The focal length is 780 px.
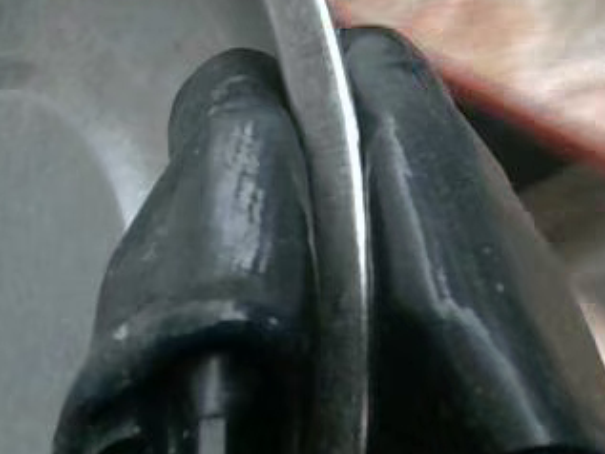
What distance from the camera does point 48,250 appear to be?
0.432 feet

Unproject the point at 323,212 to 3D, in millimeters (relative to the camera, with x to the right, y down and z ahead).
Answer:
(2, -1, 67)

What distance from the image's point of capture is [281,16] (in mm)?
73

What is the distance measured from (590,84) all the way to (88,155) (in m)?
0.342

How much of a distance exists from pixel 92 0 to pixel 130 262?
8.2cm

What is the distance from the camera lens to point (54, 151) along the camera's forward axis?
13.5 cm

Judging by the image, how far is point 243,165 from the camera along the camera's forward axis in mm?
63

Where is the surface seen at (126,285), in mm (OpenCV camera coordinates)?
(-14, 5, 61)

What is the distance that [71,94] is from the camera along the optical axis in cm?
13.4

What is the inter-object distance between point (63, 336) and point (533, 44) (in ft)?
1.378

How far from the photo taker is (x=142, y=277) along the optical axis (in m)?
0.060

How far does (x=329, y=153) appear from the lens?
0.068 meters

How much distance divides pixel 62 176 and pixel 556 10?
46.1cm

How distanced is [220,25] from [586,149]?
0.310m

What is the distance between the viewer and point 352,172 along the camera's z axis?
6.6cm

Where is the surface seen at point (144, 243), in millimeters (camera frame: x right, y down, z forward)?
(-13, 1, 62)

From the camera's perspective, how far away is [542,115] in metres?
0.406
